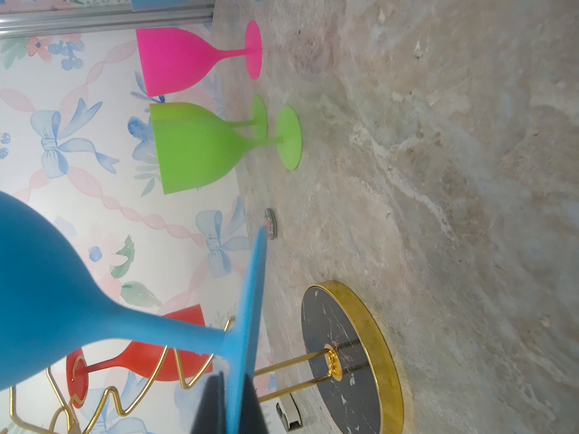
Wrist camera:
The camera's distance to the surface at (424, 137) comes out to 22.7 centimeters.
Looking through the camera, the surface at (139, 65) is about 68.2 centimeters away.
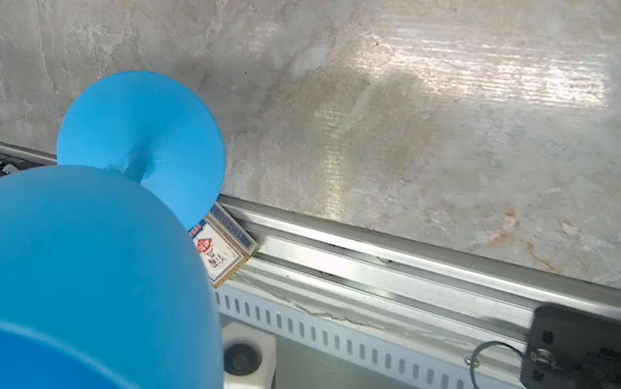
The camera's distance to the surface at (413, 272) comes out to 41.0 centimeters.
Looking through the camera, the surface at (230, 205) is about 44.7 centimeters away.
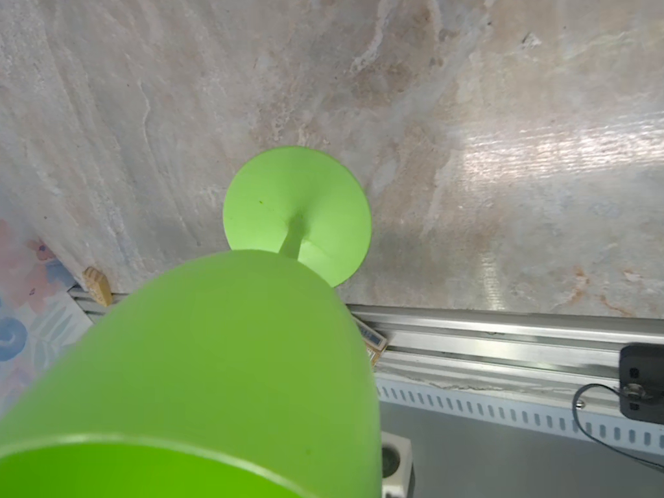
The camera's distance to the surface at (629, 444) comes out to 33.7 centimeters.
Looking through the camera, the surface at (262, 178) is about 21.8 centimeters away.
